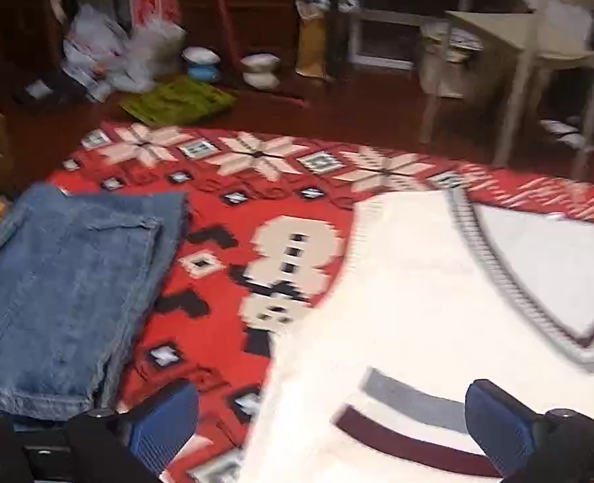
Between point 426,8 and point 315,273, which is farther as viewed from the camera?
point 426,8

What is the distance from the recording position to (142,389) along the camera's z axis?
303 millimetres

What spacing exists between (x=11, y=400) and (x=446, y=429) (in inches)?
10.44

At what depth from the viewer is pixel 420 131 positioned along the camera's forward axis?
1.562 m

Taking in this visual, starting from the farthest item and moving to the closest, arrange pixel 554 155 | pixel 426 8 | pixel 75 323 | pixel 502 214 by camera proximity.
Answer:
pixel 426 8 → pixel 554 155 → pixel 502 214 → pixel 75 323

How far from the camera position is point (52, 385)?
266mm

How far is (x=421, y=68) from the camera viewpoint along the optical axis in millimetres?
1818

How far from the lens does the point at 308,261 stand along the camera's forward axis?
0.394 m

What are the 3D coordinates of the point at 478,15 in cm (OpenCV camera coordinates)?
(50.1, -65.3, 124.2)

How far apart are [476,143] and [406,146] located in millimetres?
244

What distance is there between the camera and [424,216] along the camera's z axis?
1.388 ft

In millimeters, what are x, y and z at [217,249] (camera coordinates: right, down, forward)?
(-65, 6, 404)

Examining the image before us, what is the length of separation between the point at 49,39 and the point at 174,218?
198.0cm

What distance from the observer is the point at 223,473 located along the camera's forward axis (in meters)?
0.260

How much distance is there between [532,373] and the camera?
0.299 meters

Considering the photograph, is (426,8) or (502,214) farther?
(426,8)

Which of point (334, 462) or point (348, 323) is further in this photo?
point (348, 323)

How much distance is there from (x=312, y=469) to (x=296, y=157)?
1.092 ft

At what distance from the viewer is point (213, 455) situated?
270 millimetres

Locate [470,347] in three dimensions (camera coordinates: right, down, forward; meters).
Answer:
(0.118, 0.072, 0.318)

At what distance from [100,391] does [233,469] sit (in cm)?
9.2

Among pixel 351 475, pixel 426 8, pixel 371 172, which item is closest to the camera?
pixel 351 475

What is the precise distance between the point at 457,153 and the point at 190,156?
1.170 metres
